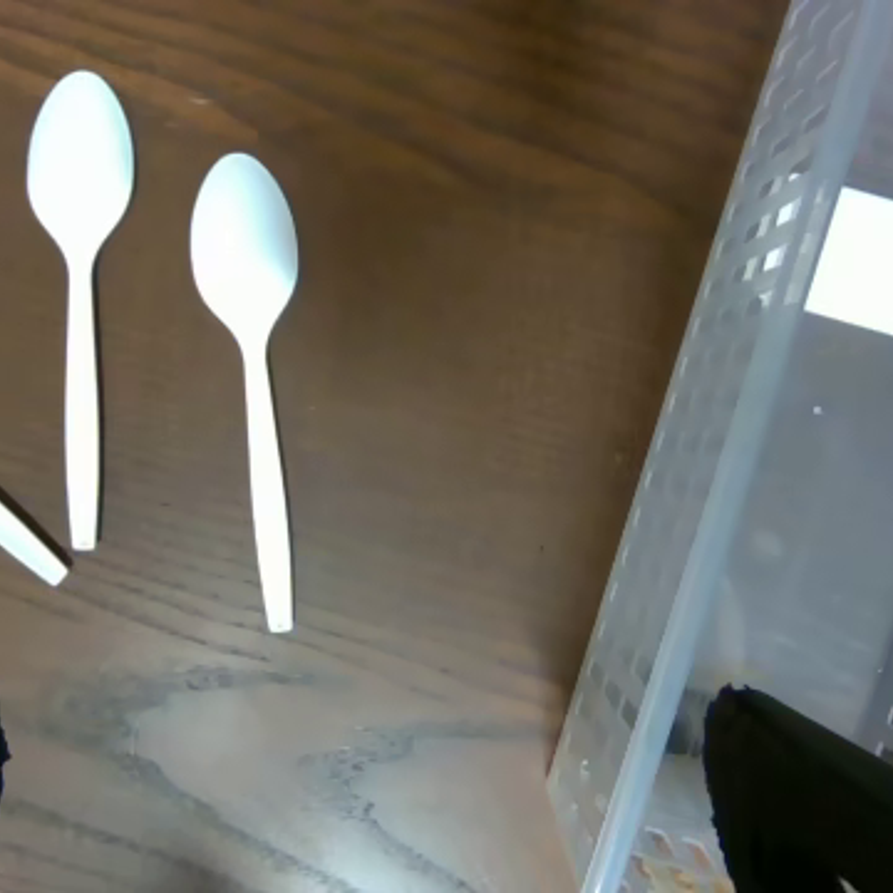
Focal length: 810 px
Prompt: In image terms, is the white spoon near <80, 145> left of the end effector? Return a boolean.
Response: True

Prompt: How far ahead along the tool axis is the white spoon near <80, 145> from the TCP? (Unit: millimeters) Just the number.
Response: 227

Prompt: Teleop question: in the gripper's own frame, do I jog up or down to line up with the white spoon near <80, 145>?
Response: up

